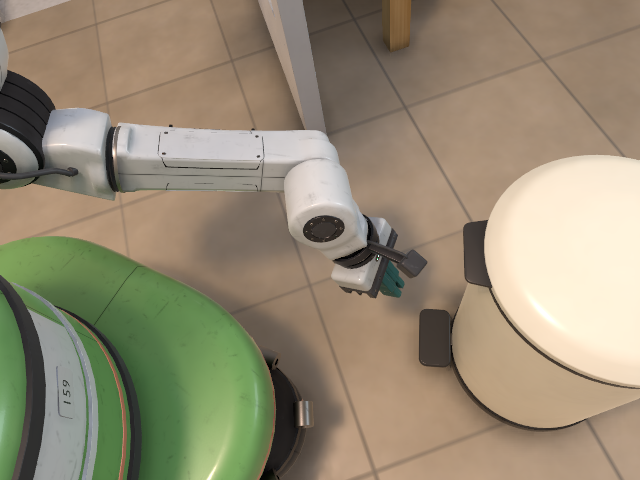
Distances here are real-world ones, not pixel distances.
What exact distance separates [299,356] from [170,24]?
100.2 cm

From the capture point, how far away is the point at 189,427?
54.0 cm

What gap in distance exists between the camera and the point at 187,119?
3.698 ft

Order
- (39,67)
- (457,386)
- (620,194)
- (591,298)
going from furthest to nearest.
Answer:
1. (39,67)
2. (457,386)
3. (620,194)
4. (591,298)

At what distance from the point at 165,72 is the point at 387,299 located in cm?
82.9

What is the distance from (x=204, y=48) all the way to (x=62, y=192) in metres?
0.511

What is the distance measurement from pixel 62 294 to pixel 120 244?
352 mm

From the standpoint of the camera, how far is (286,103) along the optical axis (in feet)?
3.639

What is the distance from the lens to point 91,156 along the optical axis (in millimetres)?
478

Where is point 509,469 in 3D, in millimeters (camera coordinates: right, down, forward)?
(281, 341, 704)

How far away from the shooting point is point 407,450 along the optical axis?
2.408 ft

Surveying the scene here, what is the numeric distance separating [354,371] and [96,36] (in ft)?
3.829

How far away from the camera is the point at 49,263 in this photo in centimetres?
67.1

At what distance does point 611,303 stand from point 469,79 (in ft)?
2.545

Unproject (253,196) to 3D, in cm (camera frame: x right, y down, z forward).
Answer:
(-14.0, -9.1, 99.7)

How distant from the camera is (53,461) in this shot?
1.224 ft

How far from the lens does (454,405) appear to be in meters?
0.755

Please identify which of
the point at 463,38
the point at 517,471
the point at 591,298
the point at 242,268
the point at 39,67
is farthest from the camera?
the point at 39,67

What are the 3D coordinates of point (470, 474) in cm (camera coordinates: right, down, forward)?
(22.5, 35.0, 70.8)

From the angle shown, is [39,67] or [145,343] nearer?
[145,343]

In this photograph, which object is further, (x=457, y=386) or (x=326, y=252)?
(x=457, y=386)

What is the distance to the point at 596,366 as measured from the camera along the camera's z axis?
0.418m
